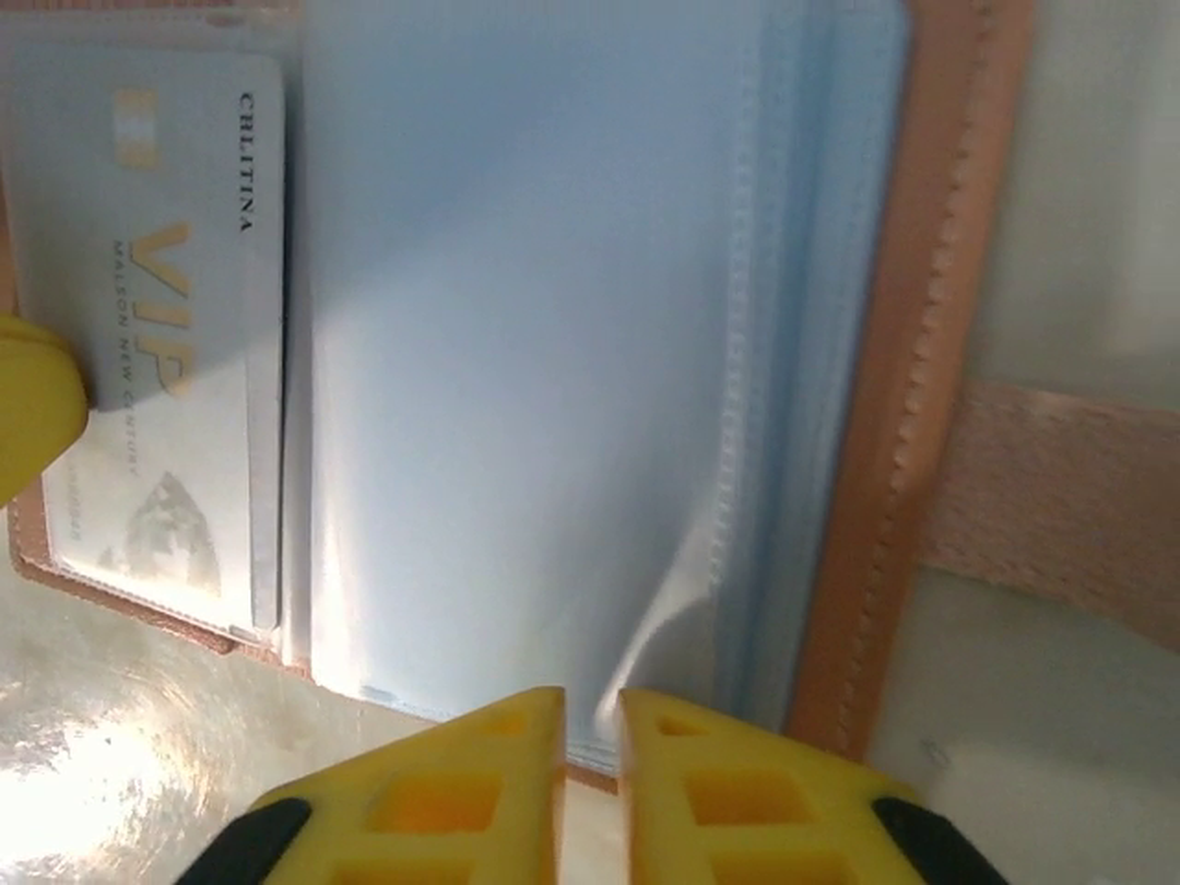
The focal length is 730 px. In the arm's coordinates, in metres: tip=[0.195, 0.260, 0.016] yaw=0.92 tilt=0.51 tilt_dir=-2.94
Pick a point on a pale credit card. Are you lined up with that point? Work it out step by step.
Pale credit card: pixel (141, 155)
Spot straight below the gripper: (598, 719)
Error right in the image ≈ -0.073 m
Error up in the image ≈ 0.078 m
Image right, in the arm's axes = (cos(yaw), sin(yaw)) = (cos(0.92), sin(0.92)) = (0.606, 0.796)
Image up, in the arm's axes = (-sin(yaw), cos(yaw)) = (-0.796, 0.606)
Move = error right · image right + error up · image up = -0.073 · (0.606, 0.796) + 0.078 · (-0.796, 0.606) = (-0.106, -0.011) m
Goal = tip + move = (0.195, 0.260) + (-0.106, -0.011) = (0.089, 0.249) m
Length of the move = √((-0.106)² + (-0.011)²) = 0.107 m
Lined up (within 0.02 m)? 0.107 ≥ 0.02, so no
